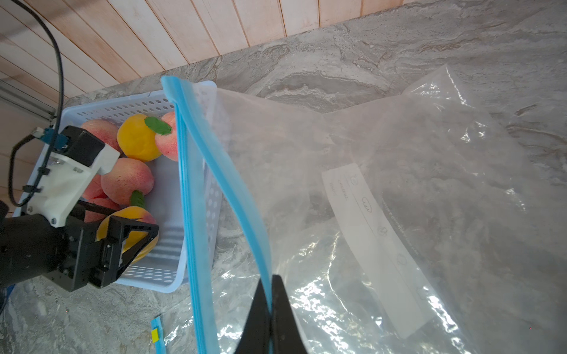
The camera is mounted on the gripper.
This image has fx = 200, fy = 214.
the white write-on panel at column 368, row 239 depth (from camera): 24 centimetres
the white write-on panel at column 368, row 239 width estimate: 6 centimetres
